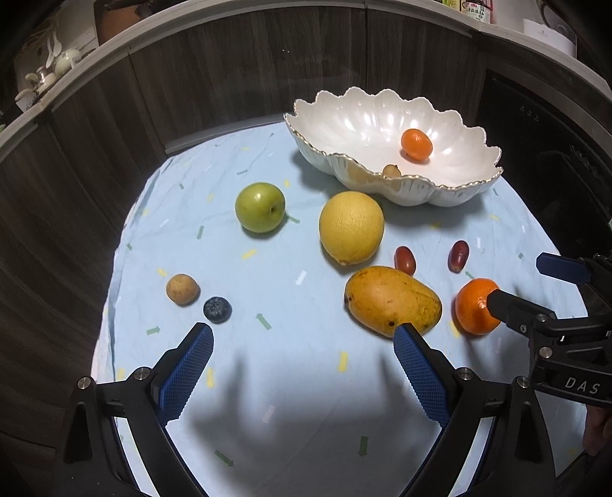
Input: width of the lemon?
Output: 5.2cm
Input: i need the depth for the blueberry
Output: 17.2cm
Input: The lemon or the mango at <383, 297>: which one is nearer the camera?
Output: The mango
Input: Work out how far the pale blue cloth is from the camera's viewpoint.
Output: 14.0cm
